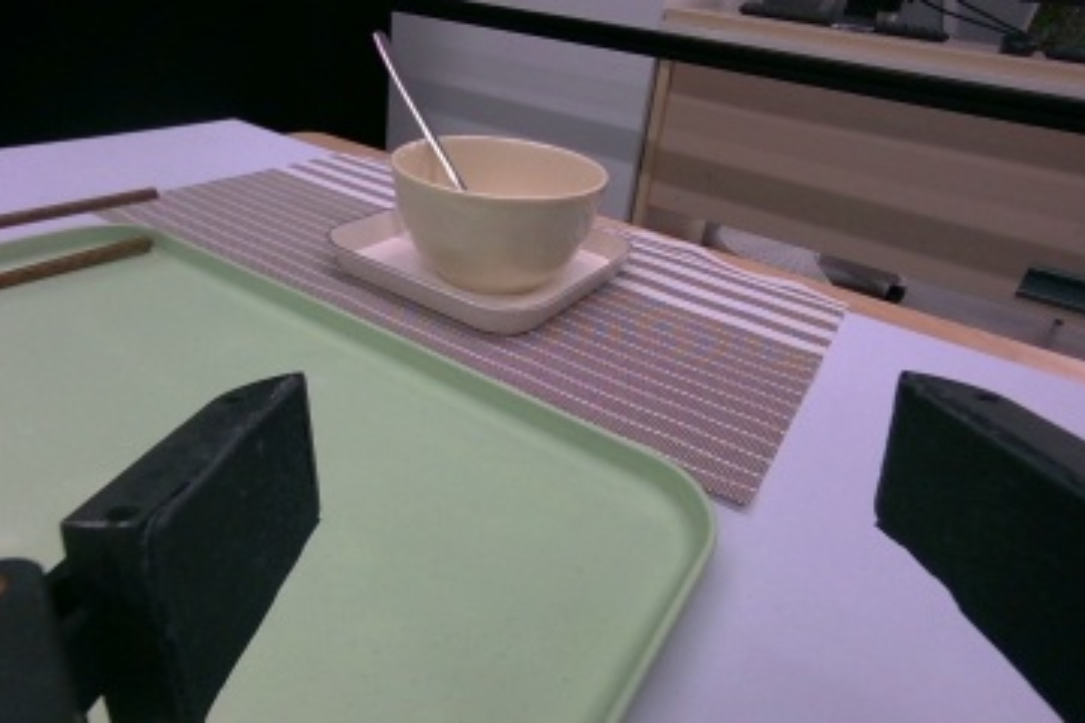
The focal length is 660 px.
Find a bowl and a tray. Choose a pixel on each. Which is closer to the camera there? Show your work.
Bowl: at (501, 233), depth ≈ 33.1 cm
Tray: at (486, 588), depth ≈ 20.0 cm
Depths: 20.0 < 33.1
Closer: tray
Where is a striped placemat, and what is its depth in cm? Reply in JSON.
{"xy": [676, 356], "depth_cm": 34.1}
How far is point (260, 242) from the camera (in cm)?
40.8
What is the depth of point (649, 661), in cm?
17.3
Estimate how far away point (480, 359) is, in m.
0.317
